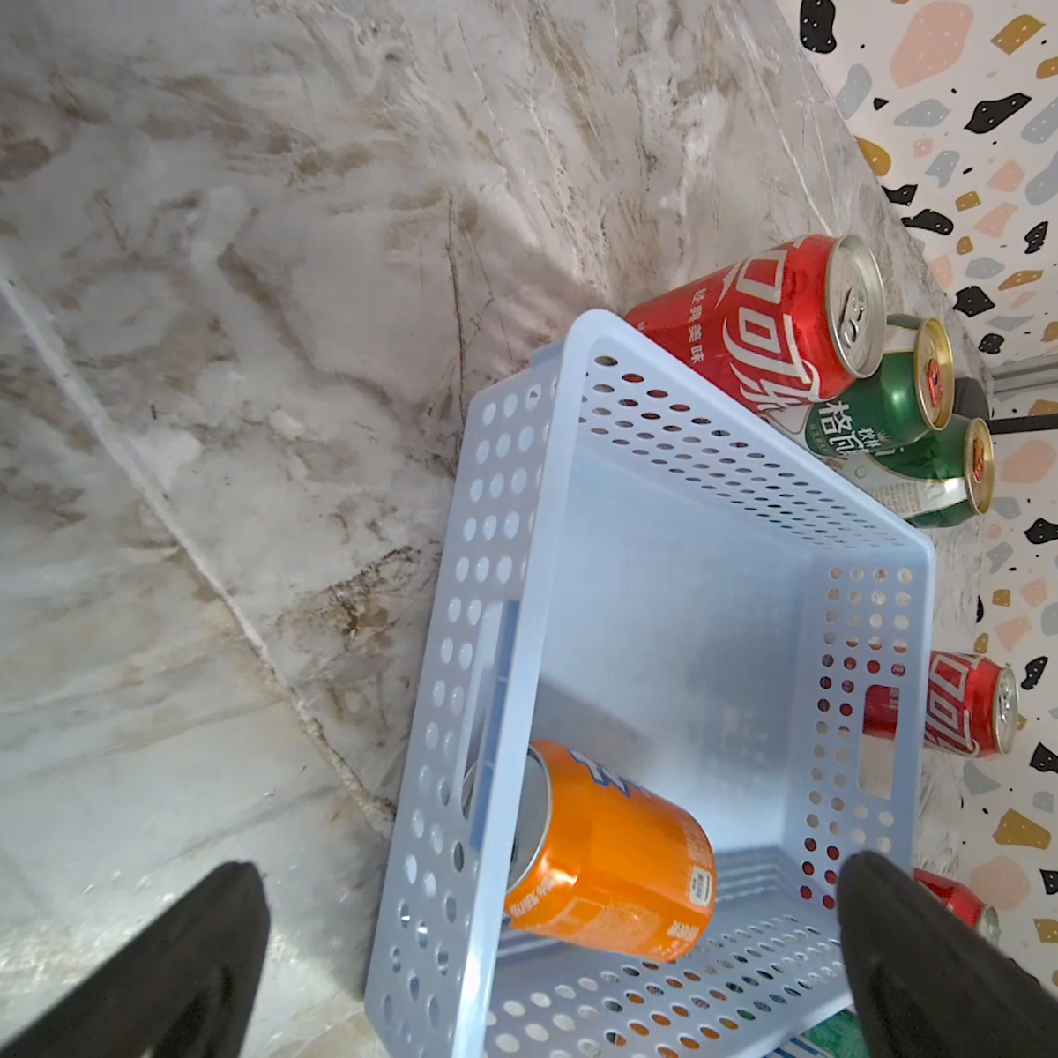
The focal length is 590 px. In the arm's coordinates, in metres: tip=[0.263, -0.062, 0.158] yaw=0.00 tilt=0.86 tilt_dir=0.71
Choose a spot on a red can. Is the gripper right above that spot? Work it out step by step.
Red can: pixel (780, 324)
Where the gripper would land: (271, 724)
Offset right in the picture ~ 0.158 m
Offset up in the picture ~ 0.141 m
Picture right, in the arm's axes = (cos(yaw), sin(yaw)) = (cos(0.00), sin(0.00)) = (1.000, 0.000)
Picture up, in the arm's axes = (-sin(yaw), cos(yaw)) = (0.000, 1.000)
Move = offset right * picture right + offset up * picture up = 0.158 * (1.000, 0.000) + 0.141 * (0.000, 1.000) = (0.158, 0.141) m
Target = tip + move = (0.263, -0.062) + (0.158, 0.141) = (0.421, 0.079) m
Distance to move = sqrt(0.158**2 + 0.141**2) = 0.212 m
Lined up (within 0.02 m)? 0.212 >= 0.02, so no
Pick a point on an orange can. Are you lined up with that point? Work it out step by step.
Orange can: pixel (615, 879)
Where the gripper would land: (271, 724)
Offset right in the picture ~ 0.100 m
Offset up in the picture ~ -0.056 m
Picture right, in the arm's axes = (cos(yaw), sin(yaw)) = (cos(0.00), sin(0.00)) = (1.000, 0.000)
Picture up, in the arm's axes = (-sin(yaw), cos(yaw)) = (0.000, 1.000)
Move = offset right * picture right + offset up * picture up = 0.100 * (1.000, 0.000) + (-0.056) * (0.000, 1.000) = (0.100, -0.056) m
Target = tip + move = (0.263, -0.062) + (0.100, -0.056) = (0.363, -0.118) m
Distance to move = sqrt(0.100**2 + (-0.056)**2) = 0.115 m
Lined up (within 0.02 m)? 0.115 >= 0.02, so no
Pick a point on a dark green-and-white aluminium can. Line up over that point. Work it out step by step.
Dark green-and-white aluminium can: pixel (933, 479)
Where the gripper would land: (271, 724)
Offset right in the picture ~ 0.323 m
Offset up in the picture ~ 0.100 m
Picture right, in the arm's axes = (cos(yaw), sin(yaw)) = (cos(0.00), sin(0.00)) = (1.000, 0.000)
Picture up, in the arm's axes = (-sin(yaw), cos(yaw)) = (0.000, 1.000)
Move = offset right * picture right + offset up * picture up = 0.323 * (1.000, 0.000) + 0.100 * (0.000, 1.000) = (0.323, 0.100) m
Target = tip + move = (0.263, -0.062) + (0.323, 0.100) = (0.586, 0.038) m
Distance to move = sqrt(0.323**2 + 0.100**2) = 0.338 m
Already lined up (within 0.02 m)? 0.338 >= 0.02, so no
